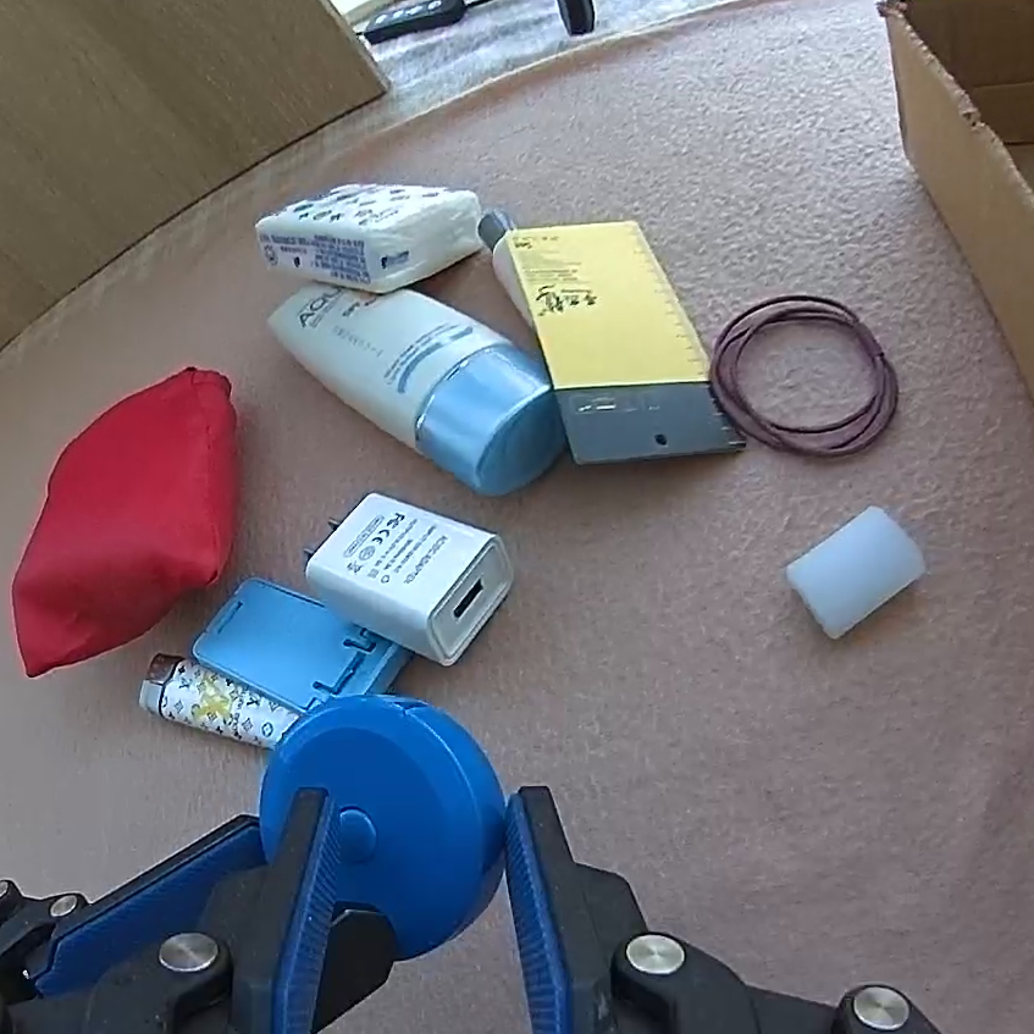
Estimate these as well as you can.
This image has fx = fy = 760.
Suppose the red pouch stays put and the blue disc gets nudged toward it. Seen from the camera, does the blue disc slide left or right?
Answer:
left
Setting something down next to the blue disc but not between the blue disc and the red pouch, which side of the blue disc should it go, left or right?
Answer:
right
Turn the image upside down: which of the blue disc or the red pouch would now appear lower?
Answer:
the red pouch
